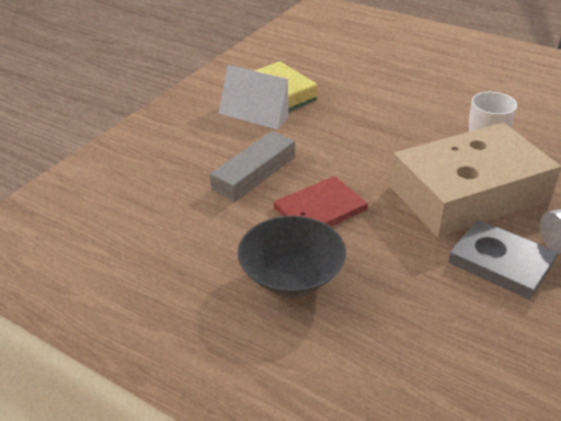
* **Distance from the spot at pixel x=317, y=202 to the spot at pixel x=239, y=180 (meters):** 0.09
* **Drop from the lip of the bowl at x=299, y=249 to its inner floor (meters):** 0.03
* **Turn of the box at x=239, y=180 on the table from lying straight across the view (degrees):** 51
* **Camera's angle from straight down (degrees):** 50
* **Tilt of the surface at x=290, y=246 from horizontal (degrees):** 53
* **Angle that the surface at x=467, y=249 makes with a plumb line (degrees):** 90
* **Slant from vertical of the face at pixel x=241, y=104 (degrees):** 29
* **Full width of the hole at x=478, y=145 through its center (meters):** 0.02
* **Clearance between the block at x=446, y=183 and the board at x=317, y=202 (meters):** 0.05
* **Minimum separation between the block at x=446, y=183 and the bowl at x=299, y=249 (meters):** 0.12
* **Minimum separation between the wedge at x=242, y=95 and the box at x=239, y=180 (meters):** 0.04
